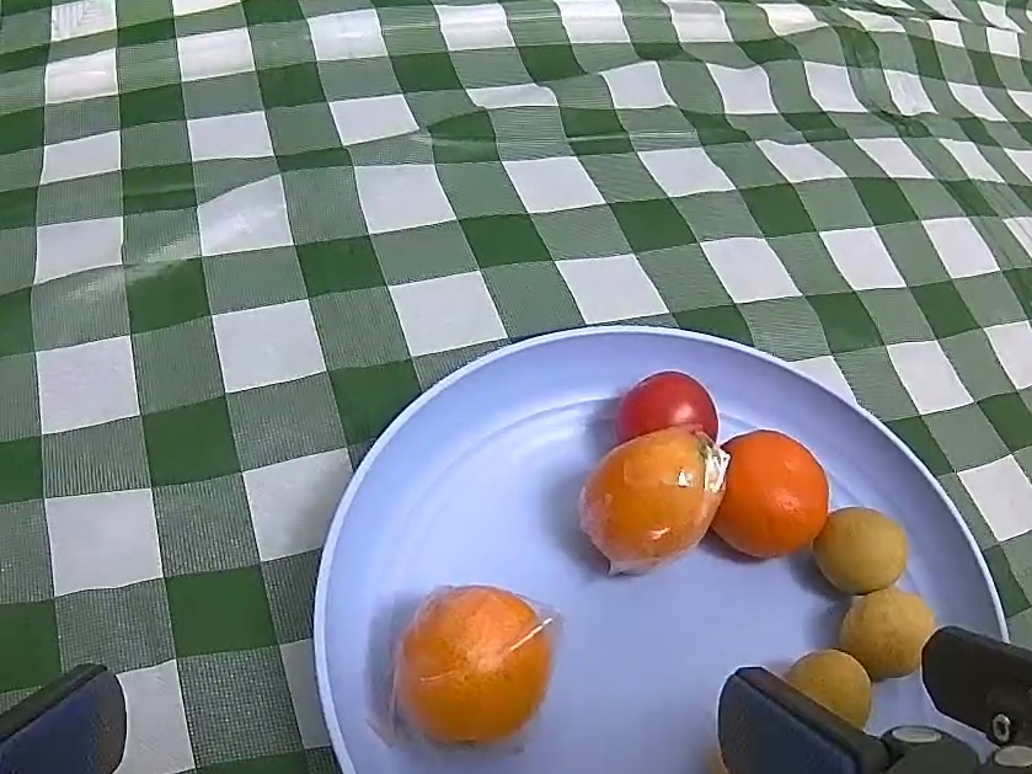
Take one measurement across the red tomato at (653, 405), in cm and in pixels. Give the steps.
Actual size ≈ 2.9 cm
Edge pixels: (617, 407), (713, 403)
Size in the image = sqrt((713 - 617)^2 + (407 - 403)^2) = 96 px
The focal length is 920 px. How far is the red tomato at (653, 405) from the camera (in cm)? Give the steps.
Distance = focal length * actual size / size in the image = 920 * 2.9 / 96 = 27.8 cm
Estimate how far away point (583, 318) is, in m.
0.304
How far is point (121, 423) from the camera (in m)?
0.274
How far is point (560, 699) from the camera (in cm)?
23.2
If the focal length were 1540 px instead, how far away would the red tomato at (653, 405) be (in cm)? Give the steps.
Distance = focal length * actual size / size in the image = 1540 * 2.9 / 96 = 46.5 cm
